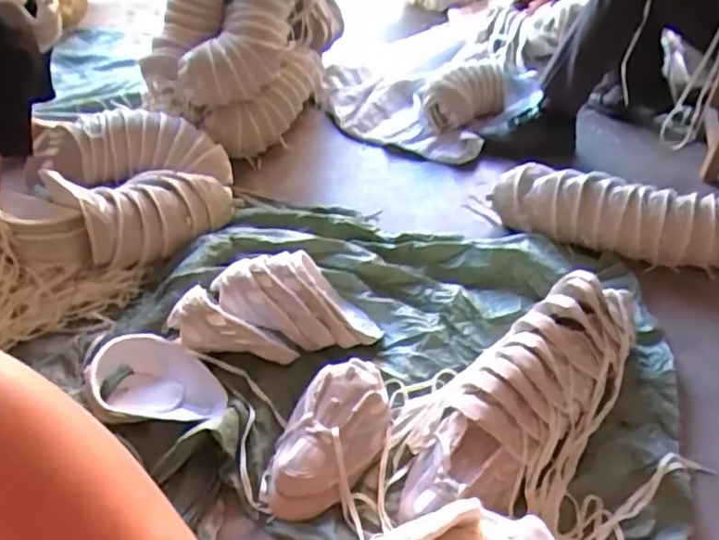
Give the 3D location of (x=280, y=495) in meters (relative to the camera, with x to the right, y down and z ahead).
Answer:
(-0.112, 0.320, 0.874)

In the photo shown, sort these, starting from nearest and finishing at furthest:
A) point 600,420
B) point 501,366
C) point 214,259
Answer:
1. point 501,366
2. point 600,420
3. point 214,259

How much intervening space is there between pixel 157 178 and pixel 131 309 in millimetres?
256

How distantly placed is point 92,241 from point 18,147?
23.9 centimetres

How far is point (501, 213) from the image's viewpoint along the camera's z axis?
130.3 cm

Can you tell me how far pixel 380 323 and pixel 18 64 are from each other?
2.513ft

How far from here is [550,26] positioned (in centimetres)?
157.8

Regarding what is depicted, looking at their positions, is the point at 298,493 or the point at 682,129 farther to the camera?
the point at 682,129

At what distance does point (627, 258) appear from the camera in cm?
123.2

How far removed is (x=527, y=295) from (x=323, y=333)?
41.6cm

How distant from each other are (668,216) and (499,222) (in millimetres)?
348

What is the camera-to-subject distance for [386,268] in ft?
3.889

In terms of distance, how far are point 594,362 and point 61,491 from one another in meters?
0.854

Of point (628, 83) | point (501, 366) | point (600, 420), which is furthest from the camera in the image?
point (628, 83)

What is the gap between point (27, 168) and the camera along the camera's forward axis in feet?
4.358

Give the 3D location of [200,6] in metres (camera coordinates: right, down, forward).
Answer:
(-0.314, -0.521, 1.220)

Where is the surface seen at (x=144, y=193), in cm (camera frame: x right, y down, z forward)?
(-39.3, -14.0, 113.1)

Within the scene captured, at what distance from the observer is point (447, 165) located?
58.82 inches

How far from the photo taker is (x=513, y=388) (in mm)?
832

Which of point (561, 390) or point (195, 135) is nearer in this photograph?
point (561, 390)

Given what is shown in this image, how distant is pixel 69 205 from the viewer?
1152 millimetres

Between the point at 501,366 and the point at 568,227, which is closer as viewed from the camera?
the point at 501,366

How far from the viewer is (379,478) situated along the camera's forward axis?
91.3cm
